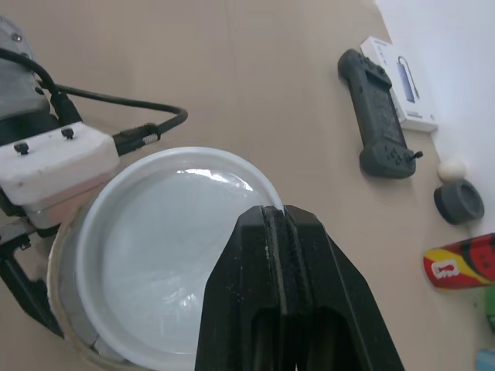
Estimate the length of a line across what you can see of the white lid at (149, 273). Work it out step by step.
Actual size: about 7.0 cm
Opposite edges: (110, 346), (218, 150)
Size in the image = sqrt((218 - 110)^2 + (346 - 150)^2) = 224 px
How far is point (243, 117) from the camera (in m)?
0.348
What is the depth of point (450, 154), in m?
0.512
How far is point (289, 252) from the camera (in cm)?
6.8
